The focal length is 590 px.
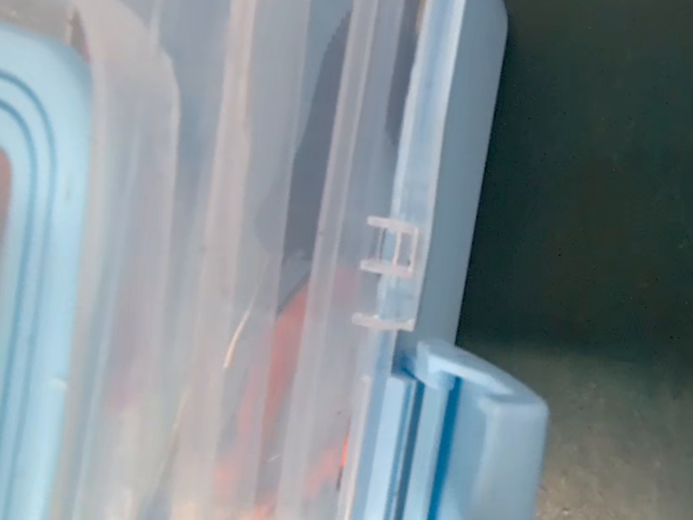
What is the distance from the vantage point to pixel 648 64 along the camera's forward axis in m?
0.171

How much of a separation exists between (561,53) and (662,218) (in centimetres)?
5.8

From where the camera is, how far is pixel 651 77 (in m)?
0.170

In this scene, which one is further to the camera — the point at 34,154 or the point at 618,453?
the point at 618,453

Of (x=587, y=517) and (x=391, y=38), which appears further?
(x=587, y=517)

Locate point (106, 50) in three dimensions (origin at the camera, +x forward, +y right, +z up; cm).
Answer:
(9.1, -3.5, 2.9)

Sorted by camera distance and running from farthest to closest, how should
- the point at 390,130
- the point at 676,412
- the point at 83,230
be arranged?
the point at 676,412, the point at 390,130, the point at 83,230

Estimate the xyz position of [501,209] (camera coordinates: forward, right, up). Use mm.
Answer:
(188, 51, 15)

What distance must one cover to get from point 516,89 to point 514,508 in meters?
0.137

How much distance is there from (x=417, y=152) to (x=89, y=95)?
5.7 centimetres

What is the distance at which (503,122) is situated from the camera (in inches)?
7.45

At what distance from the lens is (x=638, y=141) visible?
0.560 ft

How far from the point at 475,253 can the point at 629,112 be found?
6.2 cm

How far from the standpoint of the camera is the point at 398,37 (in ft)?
0.366

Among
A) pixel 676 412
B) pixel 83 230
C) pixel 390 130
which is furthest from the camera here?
pixel 676 412

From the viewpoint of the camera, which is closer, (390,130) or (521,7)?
(390,130)

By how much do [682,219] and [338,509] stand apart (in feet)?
0.420

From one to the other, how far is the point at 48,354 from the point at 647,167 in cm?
16.0

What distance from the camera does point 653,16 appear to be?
0.171 meters

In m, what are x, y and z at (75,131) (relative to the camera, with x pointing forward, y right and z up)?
(0.091, -0.039, 0.018)

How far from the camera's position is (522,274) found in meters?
0.184

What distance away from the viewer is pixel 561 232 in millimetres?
179

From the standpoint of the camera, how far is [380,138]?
0.112 m
